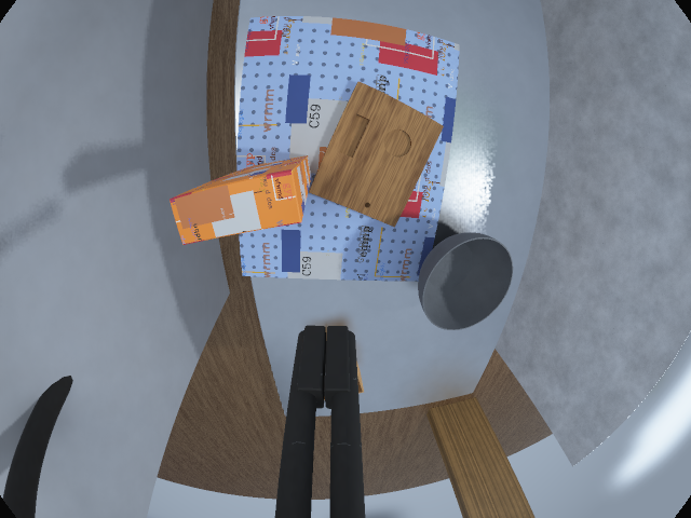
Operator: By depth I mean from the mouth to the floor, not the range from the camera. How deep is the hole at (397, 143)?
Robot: ~0.004 m
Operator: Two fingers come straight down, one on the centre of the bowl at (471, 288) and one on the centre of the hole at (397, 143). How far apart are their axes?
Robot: ~0.218 m
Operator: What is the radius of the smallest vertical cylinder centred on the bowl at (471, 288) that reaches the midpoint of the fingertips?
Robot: ~0.239 m
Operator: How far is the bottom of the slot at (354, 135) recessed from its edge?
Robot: ~0.006 m
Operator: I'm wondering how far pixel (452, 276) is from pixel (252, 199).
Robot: ~0.377 m
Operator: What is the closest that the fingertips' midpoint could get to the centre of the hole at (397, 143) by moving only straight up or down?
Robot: ~0.132 m
